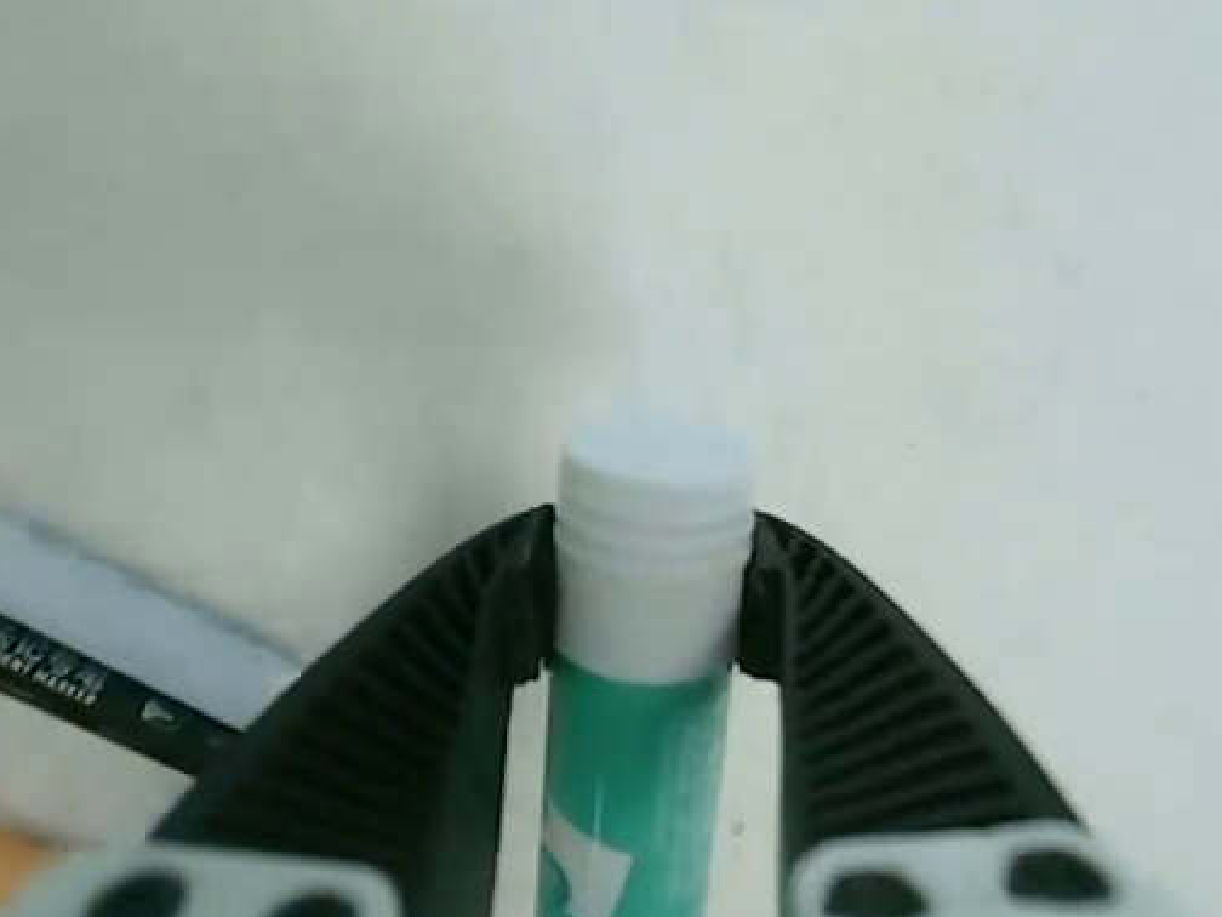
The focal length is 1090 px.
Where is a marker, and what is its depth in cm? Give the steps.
Position in the image: (1, 561)
Edges: (51, 637), (90, 556)
Apparent size = sqrt((90 - 51)**2 + (637 - 556)**2) = 90 px
Real size ~ 1.4 cm
Distance = focal length * real size / apparent size = 1090 * 1.4 / 90 = 17.0 cm
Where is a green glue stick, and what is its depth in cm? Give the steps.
Position in the image: (653, 537)
Edges: (550, 691), (727, 700)
Apparent size = sqrt((727 - 550)**2 + (700 - 691)**2) = 177 px
Real size ~ 2.1 cm
Distance = focal length * real size / apparent size = 1090 * 2.1 / 177 = 12.9 cm
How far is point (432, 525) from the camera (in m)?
0.185
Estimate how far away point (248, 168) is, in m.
0.170
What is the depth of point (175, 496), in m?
0.181
